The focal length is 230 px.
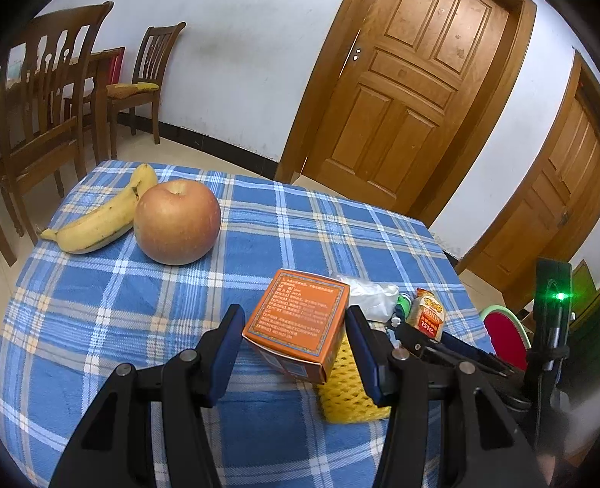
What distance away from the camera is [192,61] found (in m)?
1.053

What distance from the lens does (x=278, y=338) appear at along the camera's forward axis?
4.17 inches

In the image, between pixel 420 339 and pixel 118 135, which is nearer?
pixel 420 339

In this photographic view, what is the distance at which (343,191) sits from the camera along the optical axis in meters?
1.572

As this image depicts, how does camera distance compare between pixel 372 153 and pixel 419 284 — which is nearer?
pixel 419 284

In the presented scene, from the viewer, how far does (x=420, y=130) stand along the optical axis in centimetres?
115.8

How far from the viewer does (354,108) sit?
123.7 cm

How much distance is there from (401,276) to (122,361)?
29.3cm

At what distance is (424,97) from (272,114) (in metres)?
0.907

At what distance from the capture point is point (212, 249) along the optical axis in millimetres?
201

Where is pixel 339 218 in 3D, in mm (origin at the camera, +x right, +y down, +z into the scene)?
(53, -34, 308)

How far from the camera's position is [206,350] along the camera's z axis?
2.95 inches

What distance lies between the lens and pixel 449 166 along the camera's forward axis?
1.078m

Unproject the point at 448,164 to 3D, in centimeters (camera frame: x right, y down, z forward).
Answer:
(85.5, -46.5, 109.5)

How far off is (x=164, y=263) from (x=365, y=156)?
4.771 feet

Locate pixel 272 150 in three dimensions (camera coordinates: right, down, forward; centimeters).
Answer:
(-16.3, -56.5, 132.7)

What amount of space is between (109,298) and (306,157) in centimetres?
151.2

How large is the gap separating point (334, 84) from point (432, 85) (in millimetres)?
590

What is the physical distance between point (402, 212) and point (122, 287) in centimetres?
161.4

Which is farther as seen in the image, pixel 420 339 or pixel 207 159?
pixel 207 159

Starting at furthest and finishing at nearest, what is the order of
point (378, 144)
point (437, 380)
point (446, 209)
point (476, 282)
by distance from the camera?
point (476, 282) → point (378, 144) → point (446, 209) → point (437, 380)

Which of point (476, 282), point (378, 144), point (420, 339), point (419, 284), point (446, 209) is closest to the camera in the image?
point (420, 339)

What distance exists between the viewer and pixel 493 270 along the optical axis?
4.757 ft
